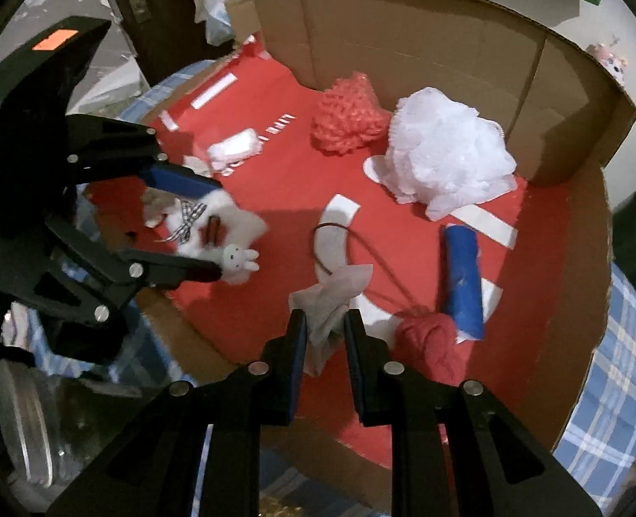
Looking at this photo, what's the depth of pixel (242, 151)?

0.209m.

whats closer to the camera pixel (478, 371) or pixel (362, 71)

Pixel (478, 371) is in front.

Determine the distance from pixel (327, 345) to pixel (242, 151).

The distance is about 0.176m.

